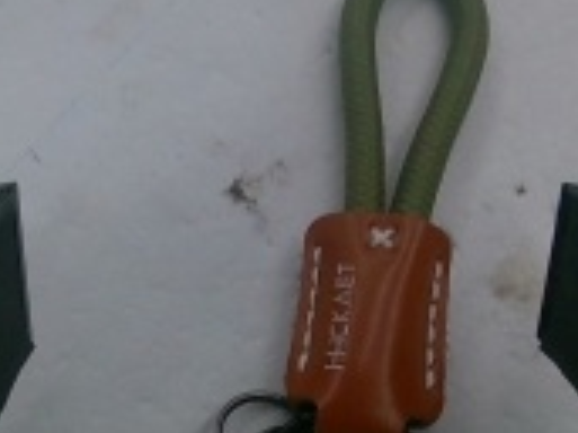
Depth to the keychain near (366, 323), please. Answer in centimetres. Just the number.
11.6

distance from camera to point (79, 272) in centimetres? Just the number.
13.1

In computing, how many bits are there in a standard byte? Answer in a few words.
Eight bits

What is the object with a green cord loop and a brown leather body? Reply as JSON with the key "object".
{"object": "keychain"}

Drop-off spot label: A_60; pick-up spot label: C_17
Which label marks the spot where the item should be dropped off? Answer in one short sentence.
The item should be dropped off at the spot labelled A_60.

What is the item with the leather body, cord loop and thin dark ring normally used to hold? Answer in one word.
Keys

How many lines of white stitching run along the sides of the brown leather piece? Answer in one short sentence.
There are two lines of white stitching along its sides.

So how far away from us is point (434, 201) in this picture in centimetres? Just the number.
13.7

